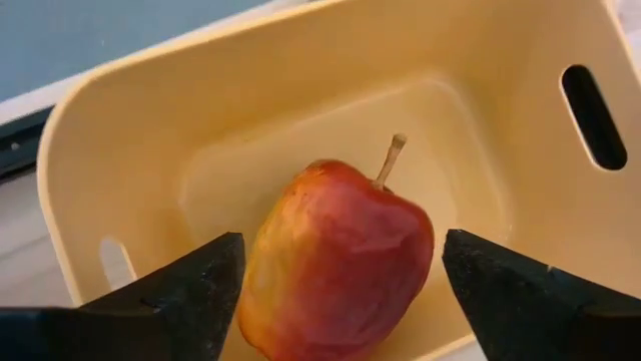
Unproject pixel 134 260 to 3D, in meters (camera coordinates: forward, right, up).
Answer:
(0.125, -0.071, -0.030)

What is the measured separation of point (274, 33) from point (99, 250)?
0.318 feet

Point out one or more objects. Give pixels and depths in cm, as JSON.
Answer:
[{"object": "pale yellow bin", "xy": [250, 111], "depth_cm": 16.0}, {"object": "red-and-yellow apple", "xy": [336, 263], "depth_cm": 11.6}]

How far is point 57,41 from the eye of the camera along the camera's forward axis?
0.182 m

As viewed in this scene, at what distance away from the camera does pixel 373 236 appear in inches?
4.65

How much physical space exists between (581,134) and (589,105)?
0.014 meters

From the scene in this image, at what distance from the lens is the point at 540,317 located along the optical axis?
0.066 meters

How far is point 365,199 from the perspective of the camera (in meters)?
0.122

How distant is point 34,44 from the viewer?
18.1 cm

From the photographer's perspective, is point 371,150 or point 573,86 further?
point 371,150

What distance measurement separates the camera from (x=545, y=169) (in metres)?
0.155

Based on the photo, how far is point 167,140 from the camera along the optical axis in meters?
0.151

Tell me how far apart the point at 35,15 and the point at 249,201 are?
0.162 meters

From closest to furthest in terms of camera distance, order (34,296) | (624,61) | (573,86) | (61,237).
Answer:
1. (61,237)
2. (624,61)
3. (573,86)
4. (34,296)

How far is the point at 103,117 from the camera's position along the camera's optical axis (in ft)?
0.368

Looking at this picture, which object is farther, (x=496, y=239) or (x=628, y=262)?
(x=496, y=239)

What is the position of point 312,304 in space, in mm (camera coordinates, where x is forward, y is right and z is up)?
(116, -2, -43)

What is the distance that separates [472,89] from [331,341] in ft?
0.492
